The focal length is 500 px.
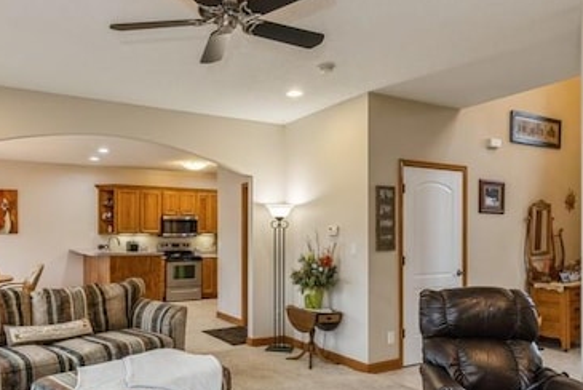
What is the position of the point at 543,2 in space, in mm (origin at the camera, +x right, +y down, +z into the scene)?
(1474, -1126, 3170)

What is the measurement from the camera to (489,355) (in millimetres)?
3028

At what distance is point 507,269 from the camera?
5.96 metres

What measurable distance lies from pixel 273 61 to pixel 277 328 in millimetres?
3303

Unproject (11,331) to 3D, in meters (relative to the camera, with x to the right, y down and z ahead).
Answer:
(-2.19, 1.07, 3.63)

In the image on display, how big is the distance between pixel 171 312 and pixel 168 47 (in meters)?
2.17

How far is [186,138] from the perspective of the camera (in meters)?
5.50

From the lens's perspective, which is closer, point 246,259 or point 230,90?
point 230,90

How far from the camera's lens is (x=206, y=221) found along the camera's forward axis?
34.5 ft

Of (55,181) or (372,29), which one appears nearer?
(372,29)

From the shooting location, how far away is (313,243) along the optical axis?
561cm

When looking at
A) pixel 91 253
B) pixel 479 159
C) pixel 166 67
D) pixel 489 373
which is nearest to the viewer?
pixel 489 373

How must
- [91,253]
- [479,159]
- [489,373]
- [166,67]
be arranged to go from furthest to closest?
[91,253] → [479,159] → [166,67] → [489,373]

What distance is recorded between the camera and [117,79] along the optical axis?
4.32 meters

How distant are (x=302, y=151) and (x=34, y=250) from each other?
18.3 feet

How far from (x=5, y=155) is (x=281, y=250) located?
5209 mm

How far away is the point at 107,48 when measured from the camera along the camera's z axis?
362 cm

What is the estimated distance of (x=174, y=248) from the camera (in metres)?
10.0

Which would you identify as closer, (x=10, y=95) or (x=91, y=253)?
(x=10, y=95)

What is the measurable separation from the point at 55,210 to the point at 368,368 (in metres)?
6.58

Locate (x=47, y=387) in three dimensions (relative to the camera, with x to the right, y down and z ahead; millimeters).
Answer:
(-1430, 1125, 2706)

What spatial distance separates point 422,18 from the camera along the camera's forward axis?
3330 mm

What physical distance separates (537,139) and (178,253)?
6.58m
